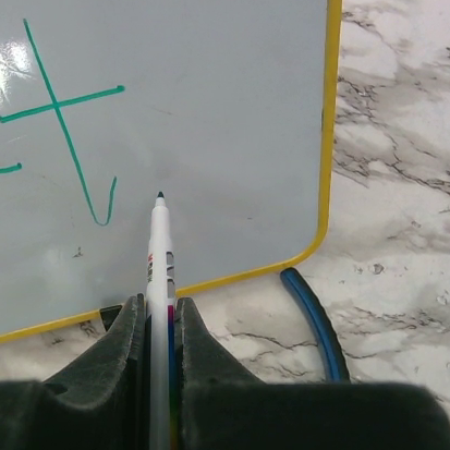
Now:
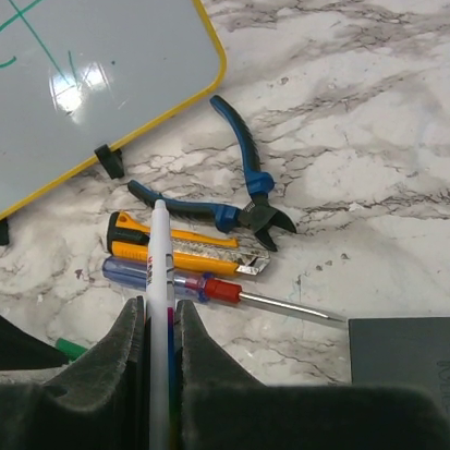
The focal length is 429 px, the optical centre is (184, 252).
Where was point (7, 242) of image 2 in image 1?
out of view
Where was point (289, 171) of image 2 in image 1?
hidden
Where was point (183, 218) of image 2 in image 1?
hidden
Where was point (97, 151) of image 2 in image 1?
[103, 312]
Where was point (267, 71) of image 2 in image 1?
[354, 246]
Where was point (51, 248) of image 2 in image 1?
out of view
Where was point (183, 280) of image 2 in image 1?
out of view
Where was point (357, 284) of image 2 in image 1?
out of view
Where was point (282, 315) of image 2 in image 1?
out of view
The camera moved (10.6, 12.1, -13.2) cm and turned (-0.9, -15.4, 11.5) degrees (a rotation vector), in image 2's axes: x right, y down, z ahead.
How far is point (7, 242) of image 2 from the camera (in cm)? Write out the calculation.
Same point in image 1: out of view, so can't triangulate
Depth by eye ≈ 42.8 cm
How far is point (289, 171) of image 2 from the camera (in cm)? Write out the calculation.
Same point in image 1: hidden, so can't triangulate
Depth by eye ≈ 33.1 cm
